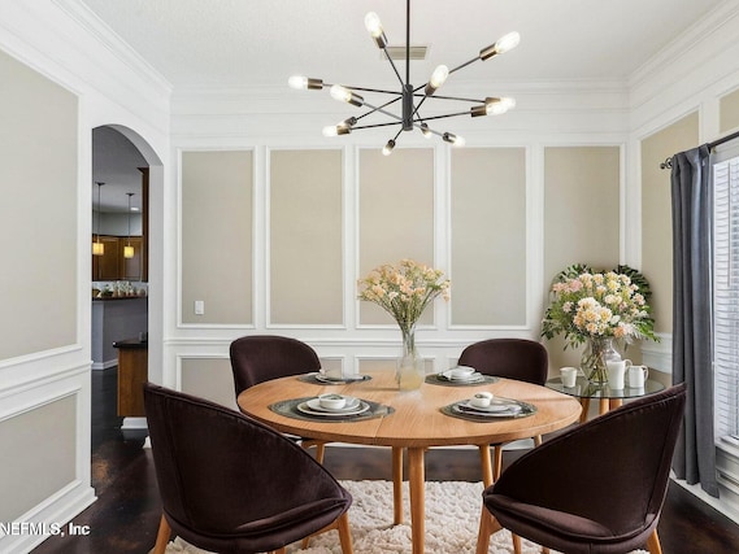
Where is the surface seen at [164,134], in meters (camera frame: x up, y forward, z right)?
(1.09, 3.95, -1.57)

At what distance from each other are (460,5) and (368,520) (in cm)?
277

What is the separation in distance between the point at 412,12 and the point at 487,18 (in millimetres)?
439

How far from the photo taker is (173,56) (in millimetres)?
3449

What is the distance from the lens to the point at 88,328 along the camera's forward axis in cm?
295

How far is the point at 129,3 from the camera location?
2.76 meters

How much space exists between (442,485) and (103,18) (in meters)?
3.37

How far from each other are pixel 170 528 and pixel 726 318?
120 inches

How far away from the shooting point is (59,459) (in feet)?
8.81

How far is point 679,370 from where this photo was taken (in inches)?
122

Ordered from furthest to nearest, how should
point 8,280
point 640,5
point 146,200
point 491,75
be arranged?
point 146,200 > point 491,75 > point 640,5 > point 8,280

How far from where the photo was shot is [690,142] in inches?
127

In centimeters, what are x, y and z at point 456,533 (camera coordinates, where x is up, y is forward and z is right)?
(-127, 256, 43)

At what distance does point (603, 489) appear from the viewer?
155 centimetres

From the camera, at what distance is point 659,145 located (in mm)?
3561

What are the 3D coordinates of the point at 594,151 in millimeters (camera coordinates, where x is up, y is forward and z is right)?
(954, 3950, 1701)

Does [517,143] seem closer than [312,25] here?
No

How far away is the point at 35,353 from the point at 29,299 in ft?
0.89

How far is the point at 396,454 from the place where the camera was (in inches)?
102

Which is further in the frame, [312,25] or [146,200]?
[146,200]

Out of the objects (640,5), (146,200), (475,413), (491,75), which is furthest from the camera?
(146,200)

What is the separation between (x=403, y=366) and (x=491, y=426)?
2.09 ft

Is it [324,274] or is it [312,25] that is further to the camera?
[324,274]
